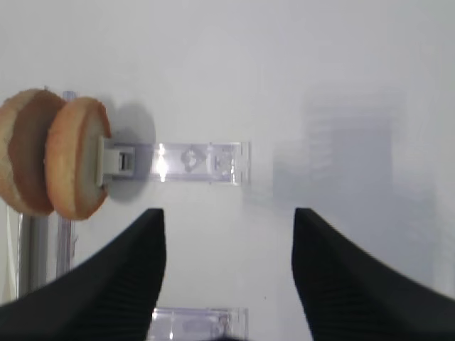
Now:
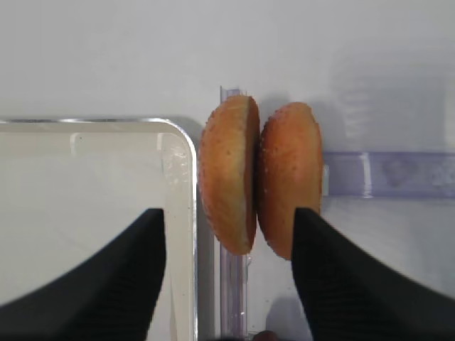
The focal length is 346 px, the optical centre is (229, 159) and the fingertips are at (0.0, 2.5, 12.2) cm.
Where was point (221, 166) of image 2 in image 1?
out of view
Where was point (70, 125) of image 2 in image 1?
out of view
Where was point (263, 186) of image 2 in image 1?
[43, 157]
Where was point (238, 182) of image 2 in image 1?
[5, 146]
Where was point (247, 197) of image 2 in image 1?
[18, 161]
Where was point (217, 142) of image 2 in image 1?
out of view
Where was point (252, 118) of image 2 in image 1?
[42, 105]
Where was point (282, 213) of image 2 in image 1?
[50, 176]
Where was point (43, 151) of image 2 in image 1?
out of view
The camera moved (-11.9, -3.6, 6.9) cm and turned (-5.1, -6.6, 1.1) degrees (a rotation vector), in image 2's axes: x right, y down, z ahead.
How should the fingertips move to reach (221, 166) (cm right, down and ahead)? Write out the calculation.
In image 1: out of view, so can't triangulate
Estimated depth ≈ 16.6 cm
Right of the camera = (x − centre x) × depth ÷ focal length = (221 − 229) × 16.6 ÷ 346 = -0.4 cm
Down from the camera = (y − centre y) × depth ÷ focal length = (166 − 159) × 16.6 ÷ 346 = 0.3 cm
Offset = (right, down, depth) − fingertips = (-0.4, 0.3, 16.6) − (0.0, 2.5, 12.2) = (-0.4, -2.2, 4.4) cm
Would closing now pinch that exact spot? no
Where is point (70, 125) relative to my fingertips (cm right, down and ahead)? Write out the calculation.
In image 1: out of view, so can't triangulate
Estimated depth ≈ 28.7 cm
Right of the camera ≈ -13.0 cm
Down from the camera ≈ -2.8 cm
Offset = (right, down, depth) − fingertips = (-13.0, -2.8, 28.7) − (0.0, 2.5, 12.2) = (-13.0, -5.3, 16.5) cm
Would closing now pinch that exact spot? no
